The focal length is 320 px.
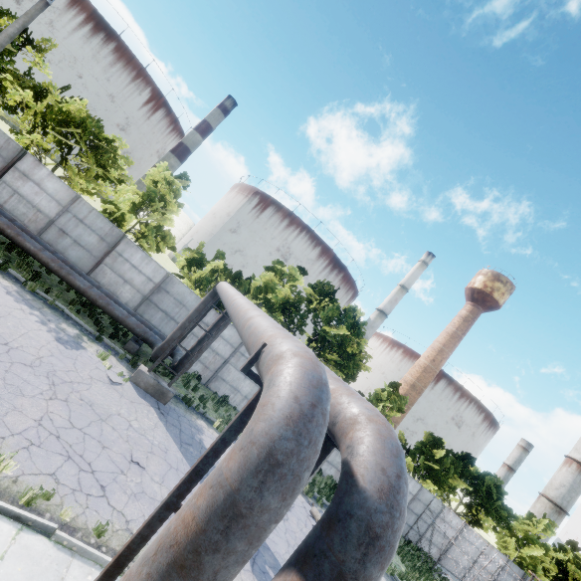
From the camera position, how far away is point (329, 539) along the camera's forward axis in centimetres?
243

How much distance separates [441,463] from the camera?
2673cm

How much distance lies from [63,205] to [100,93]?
77269 mm

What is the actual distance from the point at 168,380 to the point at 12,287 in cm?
727

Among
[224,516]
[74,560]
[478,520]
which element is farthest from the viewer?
[478,520]

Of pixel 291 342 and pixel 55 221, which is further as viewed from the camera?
pixel 55 221

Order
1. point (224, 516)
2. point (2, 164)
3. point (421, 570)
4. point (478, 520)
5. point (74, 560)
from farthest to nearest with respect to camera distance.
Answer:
point (478, 520) > point (421, 570) > point (2, 164) > point (74, 560) > point (224, 516)

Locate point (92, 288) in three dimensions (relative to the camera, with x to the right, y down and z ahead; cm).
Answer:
(-883, -9, 1402)

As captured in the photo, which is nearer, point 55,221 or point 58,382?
point 58,382

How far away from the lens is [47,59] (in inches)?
2623

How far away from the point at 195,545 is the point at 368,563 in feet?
4.17

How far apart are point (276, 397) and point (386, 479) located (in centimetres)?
117

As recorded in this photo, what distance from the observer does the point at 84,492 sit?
671 cm

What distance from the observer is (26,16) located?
1101 cm

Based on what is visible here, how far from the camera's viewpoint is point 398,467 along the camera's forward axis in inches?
107

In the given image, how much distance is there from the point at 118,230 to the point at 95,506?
13638mm

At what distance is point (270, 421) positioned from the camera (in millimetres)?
2259

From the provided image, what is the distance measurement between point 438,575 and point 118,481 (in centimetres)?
2468

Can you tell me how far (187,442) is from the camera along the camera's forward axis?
38.5 feet

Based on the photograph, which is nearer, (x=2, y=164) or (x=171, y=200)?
(x=2, y=164)

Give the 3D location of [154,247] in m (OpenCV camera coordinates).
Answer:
(-8.18, -2.57, 19.04)

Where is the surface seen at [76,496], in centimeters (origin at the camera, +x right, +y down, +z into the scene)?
(-444, 428, 649)

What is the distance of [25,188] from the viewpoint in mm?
15458
